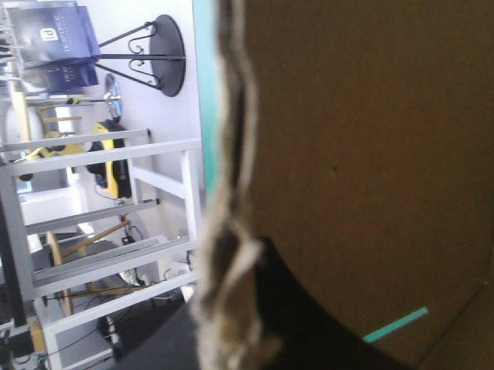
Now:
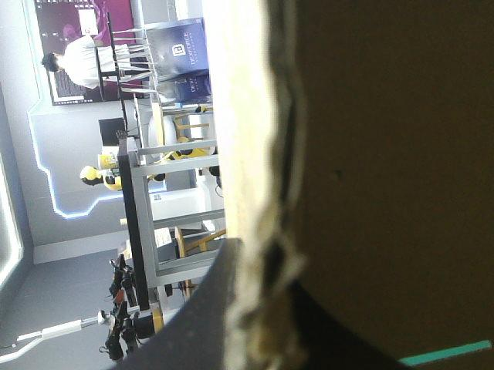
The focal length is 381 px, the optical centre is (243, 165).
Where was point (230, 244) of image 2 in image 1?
on the gripper
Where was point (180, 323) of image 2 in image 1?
on the gripper
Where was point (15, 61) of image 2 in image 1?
out of view
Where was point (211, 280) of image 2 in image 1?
on the gripper
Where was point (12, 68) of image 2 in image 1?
out of view
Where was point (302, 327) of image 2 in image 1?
on the gripper
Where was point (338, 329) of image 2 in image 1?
on the gripper
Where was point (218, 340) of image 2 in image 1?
on the gripper
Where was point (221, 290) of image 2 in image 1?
on the gripper
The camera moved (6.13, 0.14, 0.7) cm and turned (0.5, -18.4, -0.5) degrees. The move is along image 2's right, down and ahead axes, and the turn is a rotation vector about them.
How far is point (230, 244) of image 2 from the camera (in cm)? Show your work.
Match in image 1: it moves with the camera, so can't triangulate
Depth by eye ≈ 11.0 cm
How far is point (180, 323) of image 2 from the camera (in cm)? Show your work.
Match in image 1: it moves with the camera, so can't triangulate
Depth by eye ≈ 7.3 cm
